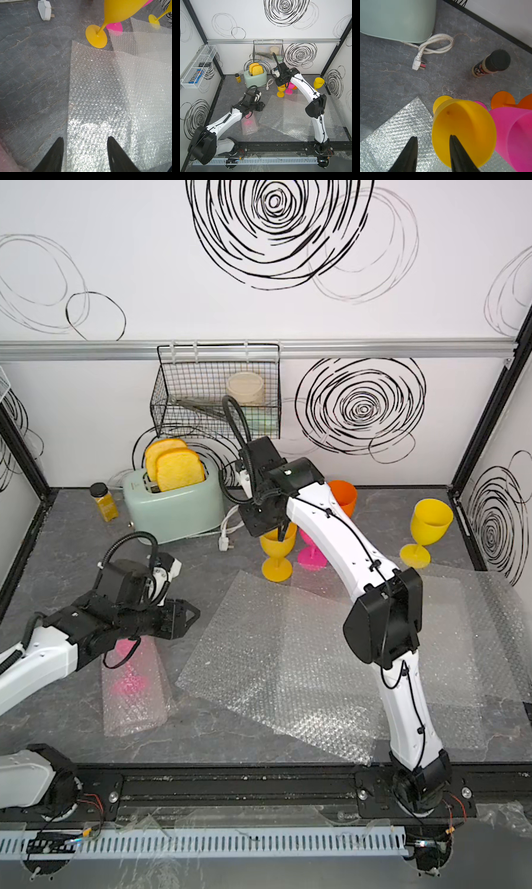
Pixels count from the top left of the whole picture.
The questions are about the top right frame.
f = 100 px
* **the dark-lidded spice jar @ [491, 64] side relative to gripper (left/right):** right
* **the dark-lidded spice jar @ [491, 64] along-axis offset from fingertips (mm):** 131
